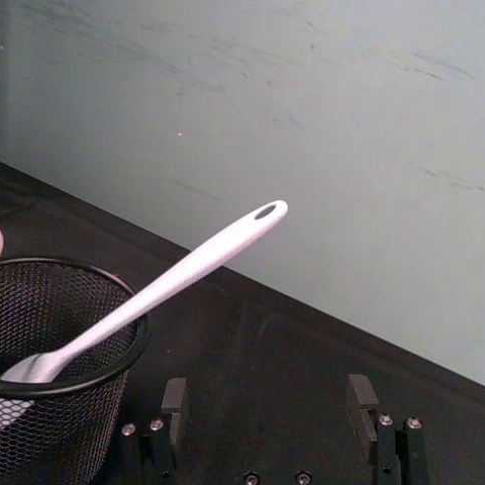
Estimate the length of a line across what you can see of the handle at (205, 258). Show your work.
Actual size ~ 13.0 cm
Endpoints: (60, 358), (286, 203)
Size in the image = sqrt((286 - 60)**2 + (358 - 203)**2) = 274 px
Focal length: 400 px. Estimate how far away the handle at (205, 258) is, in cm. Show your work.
Depth = focal length * actual size / size in the image = 400 * 13.0 / 274 = 19.0 cm
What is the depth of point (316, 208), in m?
0.715
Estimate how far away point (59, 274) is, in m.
0.211
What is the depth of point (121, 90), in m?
0.745
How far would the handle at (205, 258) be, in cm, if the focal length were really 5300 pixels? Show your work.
Depth = focal length * actual size / size in the image = 5300 * 13.0 / 274 = 251.5 cm
